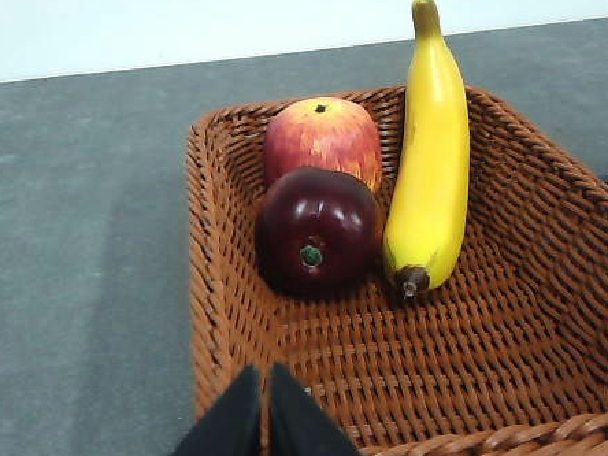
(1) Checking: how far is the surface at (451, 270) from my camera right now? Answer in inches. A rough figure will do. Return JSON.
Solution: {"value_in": 12}
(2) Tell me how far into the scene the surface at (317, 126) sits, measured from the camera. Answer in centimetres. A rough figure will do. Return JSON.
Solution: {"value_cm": 34}
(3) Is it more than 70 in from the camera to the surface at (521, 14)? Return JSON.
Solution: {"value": false}
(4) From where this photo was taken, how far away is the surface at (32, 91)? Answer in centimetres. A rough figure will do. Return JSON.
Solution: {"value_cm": 64}
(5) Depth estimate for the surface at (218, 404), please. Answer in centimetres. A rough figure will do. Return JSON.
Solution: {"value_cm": 10}
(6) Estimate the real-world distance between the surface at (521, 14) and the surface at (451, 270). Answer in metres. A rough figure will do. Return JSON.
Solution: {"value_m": 0.54}
